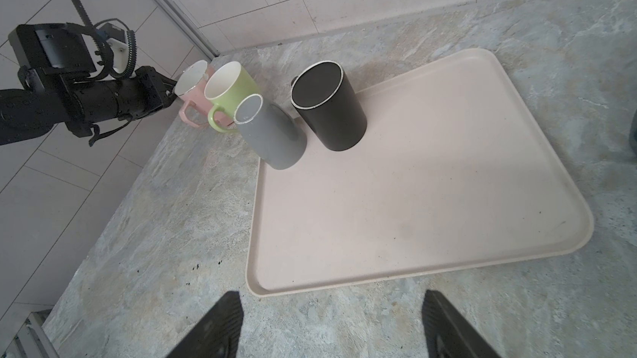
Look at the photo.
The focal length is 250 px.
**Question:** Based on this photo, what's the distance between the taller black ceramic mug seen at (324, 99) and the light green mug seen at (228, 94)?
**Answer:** Approximately 0.202 meters

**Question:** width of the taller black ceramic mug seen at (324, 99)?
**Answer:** Approximately 0.075 meters

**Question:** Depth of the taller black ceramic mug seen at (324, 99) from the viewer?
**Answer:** Approximately 0.316 meters

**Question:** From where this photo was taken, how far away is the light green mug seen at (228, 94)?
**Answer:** Approximately 0.429 meters

